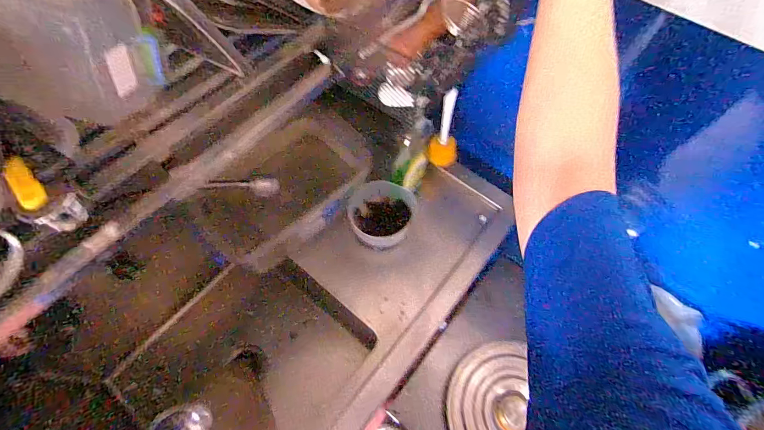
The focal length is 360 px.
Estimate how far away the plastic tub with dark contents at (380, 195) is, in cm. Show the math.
Opposite edges: (346, 214), (415, 214)
Actual size parallel to the image plane: about 15.7 cm
Size in pixels = 415 - 346 = 69 px
Depth = focal length * actual size / size in pixels = 360 * 15.7 / 69 = 81.9 cm
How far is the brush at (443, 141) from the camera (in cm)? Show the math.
Opposite edges: (446, 92), (445, 167)
Actual size parallel to the image plane: about 17.0 cm
Size in pixels = sqrt((446 - 445)^2 + (167 - 92)^2) = 75 px
Depth = focal length * actual size / size in pixels = 360 * 17.0 / 75 = 81.6 cm
